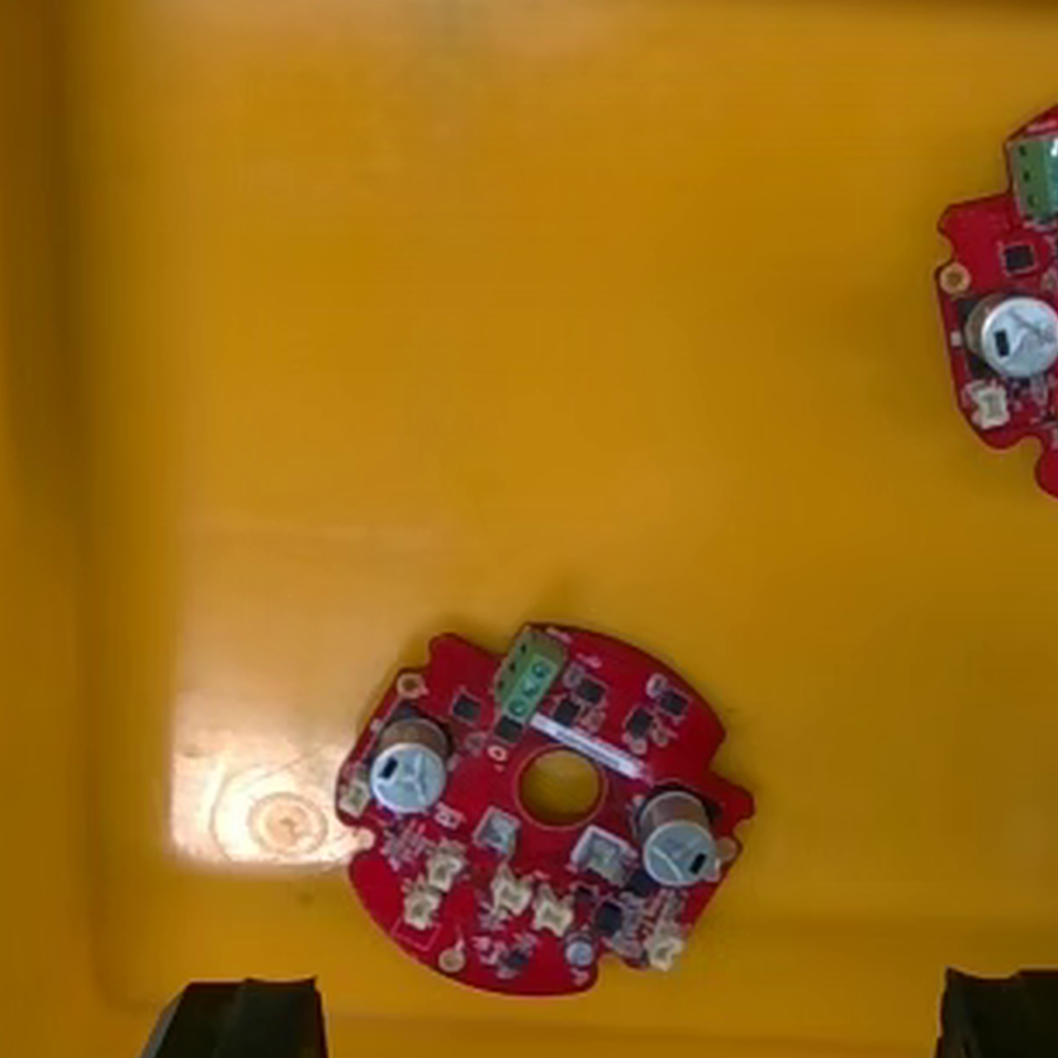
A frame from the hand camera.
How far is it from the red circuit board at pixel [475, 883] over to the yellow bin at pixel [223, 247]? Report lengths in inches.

Approx. 6.1 inches

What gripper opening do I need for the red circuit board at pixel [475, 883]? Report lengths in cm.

Approx. 9.0 centimetres

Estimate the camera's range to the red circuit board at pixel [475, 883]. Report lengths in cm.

Approx. 31.5 centimetres

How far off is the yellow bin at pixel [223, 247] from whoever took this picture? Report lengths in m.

Approx. 0.283 metres

